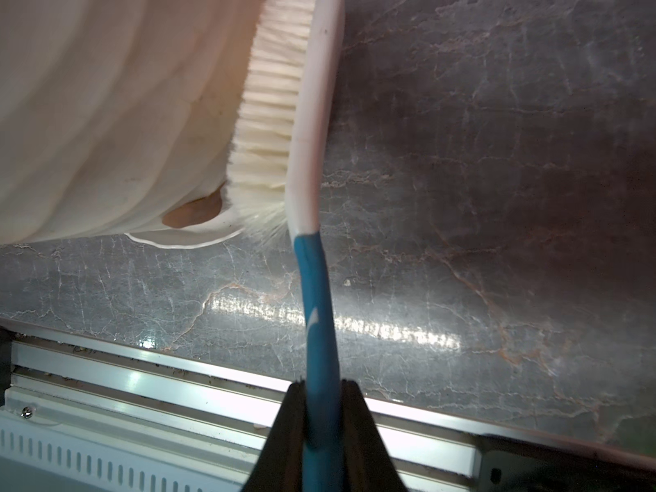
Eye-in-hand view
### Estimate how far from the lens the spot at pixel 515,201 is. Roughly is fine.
Approx. 18 centimetres

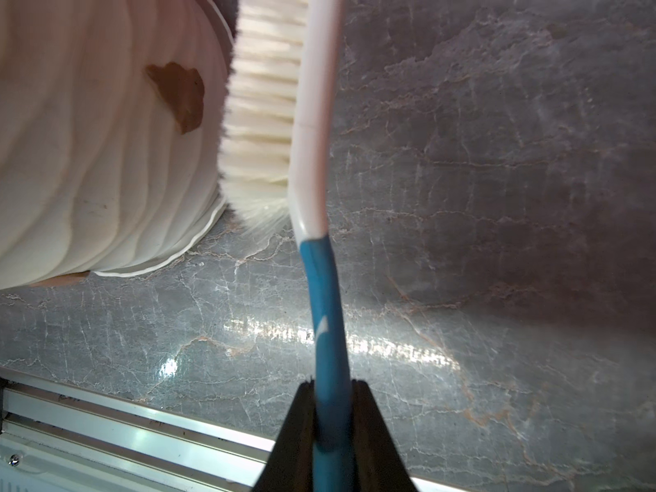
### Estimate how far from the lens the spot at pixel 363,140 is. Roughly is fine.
Approx. 19 centimetres

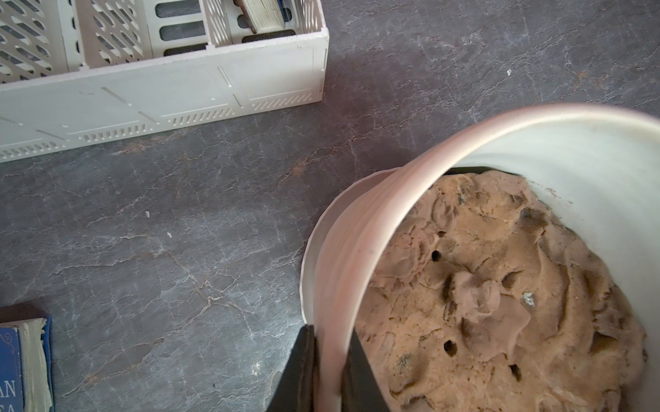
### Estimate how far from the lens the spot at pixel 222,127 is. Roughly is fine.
Approx. 24 centimetres

